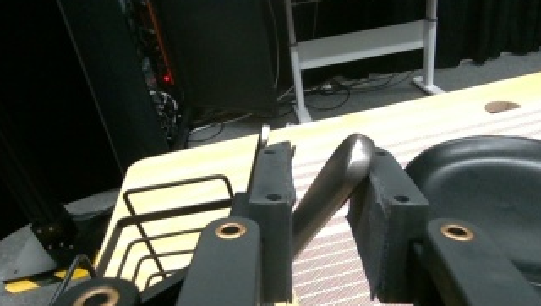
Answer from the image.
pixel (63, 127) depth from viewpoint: 1.25m
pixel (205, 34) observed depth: 1.74m
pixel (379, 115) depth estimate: 0.55m
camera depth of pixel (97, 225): 1.41m
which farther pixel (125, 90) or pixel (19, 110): pixel (125, 90)
